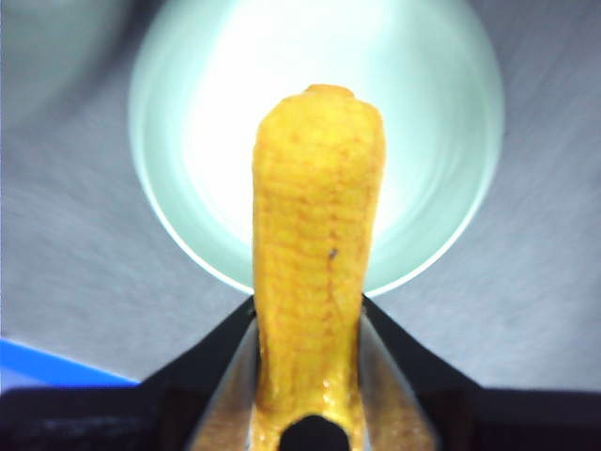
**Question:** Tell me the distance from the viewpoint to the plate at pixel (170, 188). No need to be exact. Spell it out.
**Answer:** two hundred forty-six millimetres

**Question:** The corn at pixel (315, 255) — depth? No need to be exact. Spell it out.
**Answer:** ninety-nine millimetres

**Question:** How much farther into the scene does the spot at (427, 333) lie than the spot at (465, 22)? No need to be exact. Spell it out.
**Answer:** seventy-nine millimetres

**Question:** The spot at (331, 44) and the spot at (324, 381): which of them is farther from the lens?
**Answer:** the spot at (331, 44)

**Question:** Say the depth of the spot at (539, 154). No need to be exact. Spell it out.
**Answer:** two hundred sixty-three millimetres

